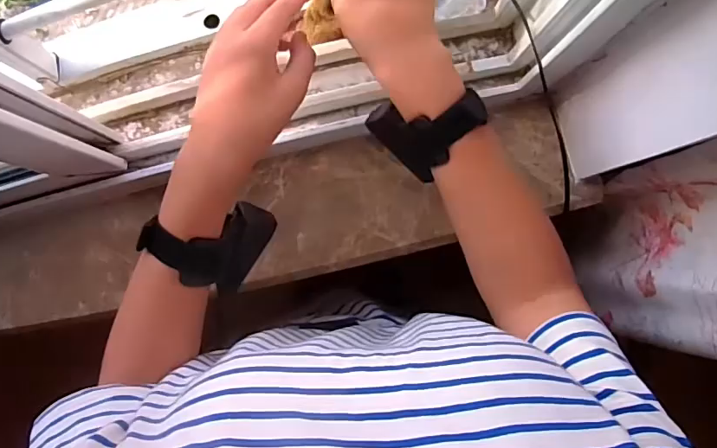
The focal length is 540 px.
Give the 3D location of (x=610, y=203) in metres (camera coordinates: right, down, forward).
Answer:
(0.300, -0.022, 0.582)

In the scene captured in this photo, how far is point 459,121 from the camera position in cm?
35.8

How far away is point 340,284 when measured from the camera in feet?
3.570

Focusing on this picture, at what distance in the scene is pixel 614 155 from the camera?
0.428 m

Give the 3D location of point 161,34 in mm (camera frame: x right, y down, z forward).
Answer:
(-188, -185, 470)

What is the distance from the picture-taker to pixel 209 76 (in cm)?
33.0

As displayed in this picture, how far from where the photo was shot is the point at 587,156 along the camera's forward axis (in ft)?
1.518

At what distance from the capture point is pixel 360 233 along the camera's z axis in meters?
0.475

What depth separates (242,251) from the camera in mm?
399

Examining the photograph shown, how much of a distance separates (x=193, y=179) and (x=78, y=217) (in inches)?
8.25

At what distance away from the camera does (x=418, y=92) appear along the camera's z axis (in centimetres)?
35.5

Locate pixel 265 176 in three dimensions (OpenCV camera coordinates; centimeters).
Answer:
(-8.4, -4.3, 47.6)

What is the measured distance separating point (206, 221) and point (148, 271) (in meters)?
0.055

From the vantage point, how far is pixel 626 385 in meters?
0.287
